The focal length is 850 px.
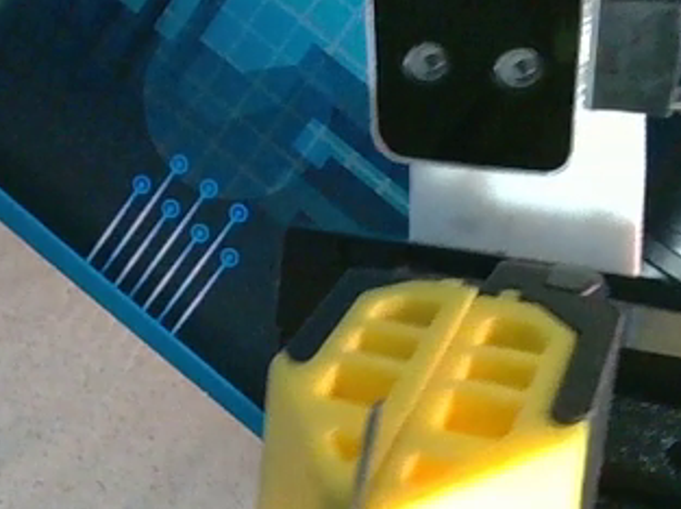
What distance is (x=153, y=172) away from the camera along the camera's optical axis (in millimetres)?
807

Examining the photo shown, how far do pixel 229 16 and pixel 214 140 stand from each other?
0.369ft

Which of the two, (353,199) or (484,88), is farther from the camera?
(353,199)

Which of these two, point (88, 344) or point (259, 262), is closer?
point (88, 344)

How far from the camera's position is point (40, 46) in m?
0.816

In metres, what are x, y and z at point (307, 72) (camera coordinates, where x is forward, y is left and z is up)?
(0.764, 0.029, 0.162)

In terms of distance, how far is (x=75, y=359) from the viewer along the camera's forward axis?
660mm

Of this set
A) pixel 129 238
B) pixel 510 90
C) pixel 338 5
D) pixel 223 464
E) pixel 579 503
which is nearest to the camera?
pixel 579 503

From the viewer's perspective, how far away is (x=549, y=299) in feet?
0.500

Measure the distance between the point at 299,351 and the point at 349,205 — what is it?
0.636 m

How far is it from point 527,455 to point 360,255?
78 mm

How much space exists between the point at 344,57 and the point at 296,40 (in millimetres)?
47

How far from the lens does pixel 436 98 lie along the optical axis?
0.169 meters

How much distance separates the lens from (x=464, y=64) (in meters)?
0.164

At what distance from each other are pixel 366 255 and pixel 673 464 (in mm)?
76

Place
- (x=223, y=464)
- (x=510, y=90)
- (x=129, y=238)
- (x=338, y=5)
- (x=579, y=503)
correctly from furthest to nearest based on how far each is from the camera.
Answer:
(x=129, y=238) > (x=338, y=5) > (x=223, y=464) > (x=510, y=90) > (x=579, y=503)

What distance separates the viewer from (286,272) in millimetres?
189

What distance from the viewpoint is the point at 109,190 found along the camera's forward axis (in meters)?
0.820

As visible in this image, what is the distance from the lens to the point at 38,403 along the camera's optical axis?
1.913ft

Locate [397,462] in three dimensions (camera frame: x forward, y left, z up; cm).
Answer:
(11.1, -0.8, -2.7)

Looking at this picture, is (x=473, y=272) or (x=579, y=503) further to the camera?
(x=473, y=272)

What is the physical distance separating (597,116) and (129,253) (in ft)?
2.312

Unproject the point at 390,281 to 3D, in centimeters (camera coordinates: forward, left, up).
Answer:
(16.2, -1.0, -0.5)
